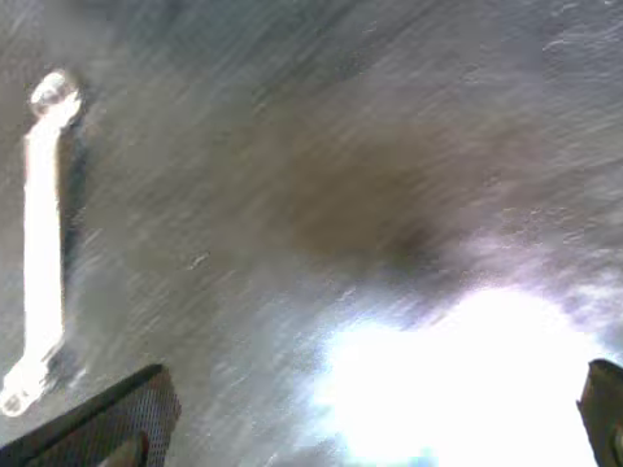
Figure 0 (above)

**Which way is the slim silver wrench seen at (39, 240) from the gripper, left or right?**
left

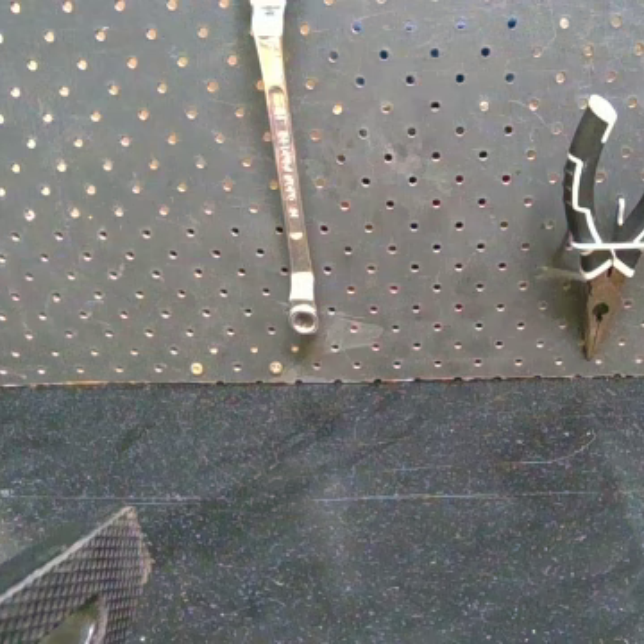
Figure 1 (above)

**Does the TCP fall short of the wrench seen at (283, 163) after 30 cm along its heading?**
No.

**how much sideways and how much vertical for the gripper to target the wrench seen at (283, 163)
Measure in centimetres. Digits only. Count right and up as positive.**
-8.1, 1.4

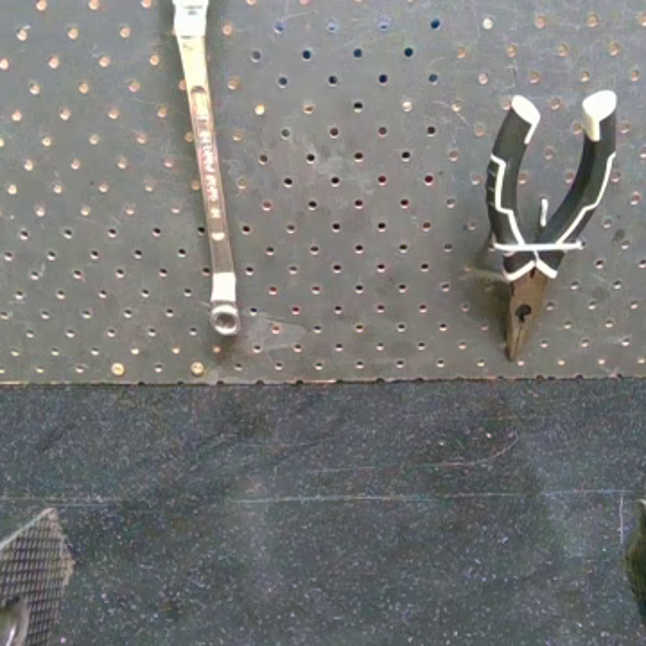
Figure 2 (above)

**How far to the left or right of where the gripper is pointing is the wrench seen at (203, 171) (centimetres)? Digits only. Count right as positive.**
-8.3

